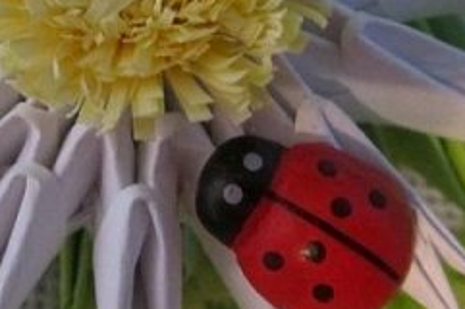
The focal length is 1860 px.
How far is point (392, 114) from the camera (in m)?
0.18
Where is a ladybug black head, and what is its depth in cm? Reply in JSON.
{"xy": [234, 184], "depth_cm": 16.3}
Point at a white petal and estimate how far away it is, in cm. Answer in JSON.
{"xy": [4, 259], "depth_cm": 16.5}
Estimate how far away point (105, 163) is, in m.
0.17
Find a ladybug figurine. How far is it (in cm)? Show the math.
Pixel: (309, 226)
Endpoints: (205, 167), (402, 280)
Size in the image = √((402 − 205)² + (280 − 167)²) = 227 px
Actual size ≈ 2.0 cm
Distance = focal length × actual size / size in the image = 1860 × 2.0 / 227 = 16.4 cm
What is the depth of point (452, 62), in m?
0.18
